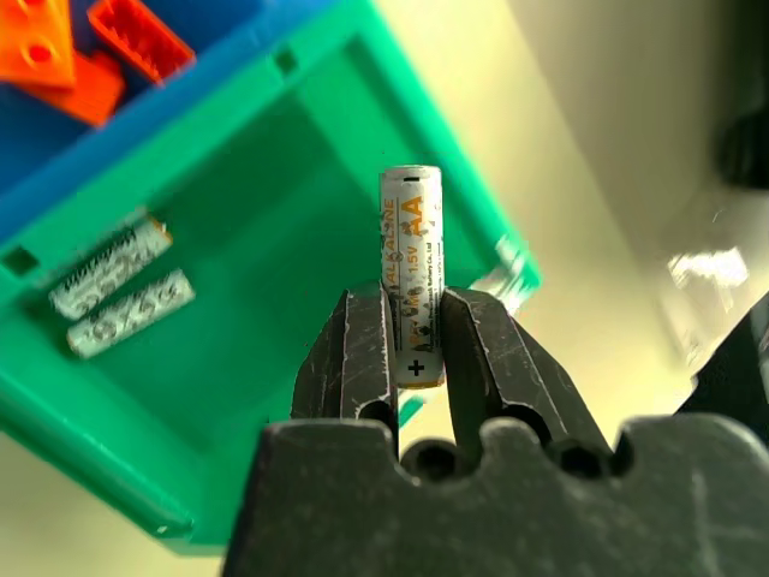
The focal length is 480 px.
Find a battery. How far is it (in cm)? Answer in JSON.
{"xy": [410, 189], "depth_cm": 10.3}
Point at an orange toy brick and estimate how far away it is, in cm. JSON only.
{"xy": [126, 24], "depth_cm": 15.5}
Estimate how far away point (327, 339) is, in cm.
7.9
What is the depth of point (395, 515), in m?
0.05
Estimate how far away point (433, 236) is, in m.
0.10
